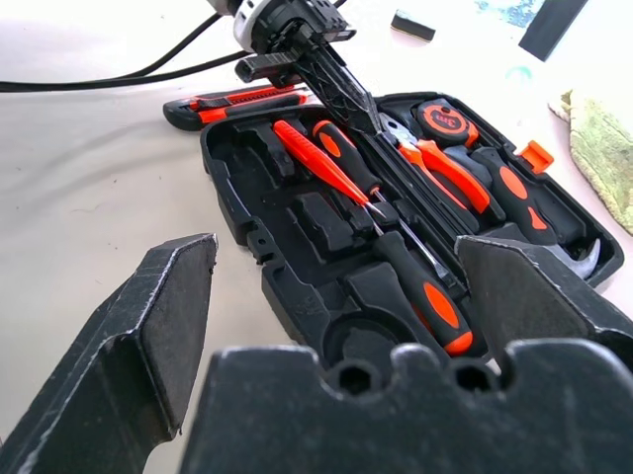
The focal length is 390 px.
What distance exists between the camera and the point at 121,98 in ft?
1.14

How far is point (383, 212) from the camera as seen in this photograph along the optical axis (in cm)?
28.4

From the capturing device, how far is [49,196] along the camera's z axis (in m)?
0.26

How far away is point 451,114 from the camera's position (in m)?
0.40

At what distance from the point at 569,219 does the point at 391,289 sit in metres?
0.21

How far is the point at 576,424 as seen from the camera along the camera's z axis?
0.04 meters

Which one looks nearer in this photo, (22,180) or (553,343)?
(553,343)

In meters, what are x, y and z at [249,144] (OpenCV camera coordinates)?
(-0.051, -0.075, 0.315)

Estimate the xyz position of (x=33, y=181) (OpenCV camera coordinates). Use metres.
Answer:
(-0.196, -0.039, 0.269)

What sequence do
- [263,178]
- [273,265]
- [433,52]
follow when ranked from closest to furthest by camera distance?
[273,265] → [263,178] → [433,52]

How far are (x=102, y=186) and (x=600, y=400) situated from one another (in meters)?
0.30

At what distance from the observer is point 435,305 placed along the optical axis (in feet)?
0.80

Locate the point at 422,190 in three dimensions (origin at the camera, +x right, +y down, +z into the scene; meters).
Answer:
(0.086, -0.036, 0.302)

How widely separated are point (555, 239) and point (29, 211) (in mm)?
391

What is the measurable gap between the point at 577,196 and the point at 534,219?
0.479ft

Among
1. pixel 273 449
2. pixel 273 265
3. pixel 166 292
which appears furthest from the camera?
pixel 273 265

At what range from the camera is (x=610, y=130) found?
455mm

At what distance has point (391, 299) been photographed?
0.24m

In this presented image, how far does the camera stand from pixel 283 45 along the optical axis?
0.28 meters

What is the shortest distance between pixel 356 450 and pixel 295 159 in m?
0.28

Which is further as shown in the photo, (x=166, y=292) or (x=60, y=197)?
(x=60, y=197)

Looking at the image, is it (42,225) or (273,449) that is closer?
(273,449)

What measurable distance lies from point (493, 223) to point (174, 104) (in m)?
0.29
